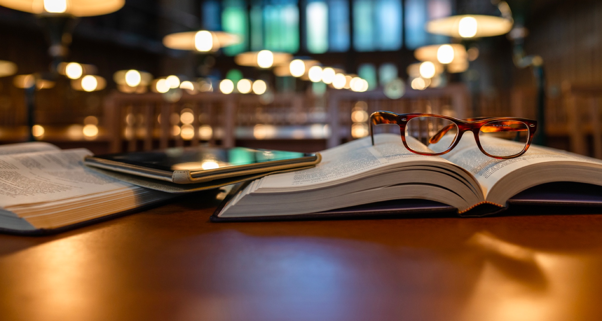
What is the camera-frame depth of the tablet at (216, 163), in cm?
46.1
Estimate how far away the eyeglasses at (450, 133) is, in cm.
46.4
